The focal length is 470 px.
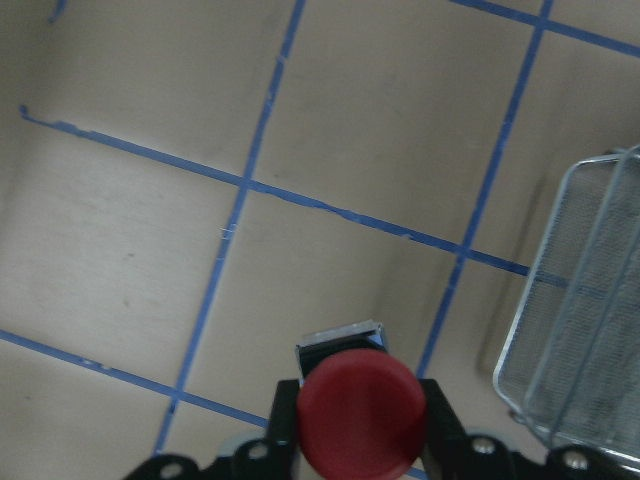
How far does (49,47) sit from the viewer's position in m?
0.488

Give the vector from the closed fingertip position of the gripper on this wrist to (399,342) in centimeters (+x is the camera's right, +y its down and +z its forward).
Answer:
(6.9, 4.9, 32.6)

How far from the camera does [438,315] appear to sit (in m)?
0.482

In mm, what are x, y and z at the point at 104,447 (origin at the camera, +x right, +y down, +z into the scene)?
(-239, 228, 509)

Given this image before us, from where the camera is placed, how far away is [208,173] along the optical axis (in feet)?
1.596

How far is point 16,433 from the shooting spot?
1.686ft

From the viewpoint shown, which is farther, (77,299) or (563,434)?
(77,299)

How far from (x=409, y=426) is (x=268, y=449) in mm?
44

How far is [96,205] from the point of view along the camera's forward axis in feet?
1.623

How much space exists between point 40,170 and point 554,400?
58.5 cm

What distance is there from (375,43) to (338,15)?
0.047m

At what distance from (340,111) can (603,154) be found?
267 mm

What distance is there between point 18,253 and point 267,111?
1.020 feet

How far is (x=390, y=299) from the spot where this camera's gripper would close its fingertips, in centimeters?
32.9

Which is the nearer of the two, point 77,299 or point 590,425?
point 590,425

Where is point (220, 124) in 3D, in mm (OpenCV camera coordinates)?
(-105, -120, 483)

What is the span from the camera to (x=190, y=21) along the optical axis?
47.9 cm

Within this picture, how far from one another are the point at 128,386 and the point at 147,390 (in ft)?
0.070

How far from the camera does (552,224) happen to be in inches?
18.20

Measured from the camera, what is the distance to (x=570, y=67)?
461 millimetres

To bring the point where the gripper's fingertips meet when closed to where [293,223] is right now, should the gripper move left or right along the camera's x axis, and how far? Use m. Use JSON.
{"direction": "left", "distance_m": 0.042}

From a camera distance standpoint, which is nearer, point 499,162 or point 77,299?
point 499,162

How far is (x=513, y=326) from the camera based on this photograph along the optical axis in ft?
1.532

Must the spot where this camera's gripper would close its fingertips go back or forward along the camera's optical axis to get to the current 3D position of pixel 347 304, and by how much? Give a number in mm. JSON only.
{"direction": "forward", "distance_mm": 326}

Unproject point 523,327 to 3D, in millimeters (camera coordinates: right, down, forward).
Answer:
(203, 88, 469)
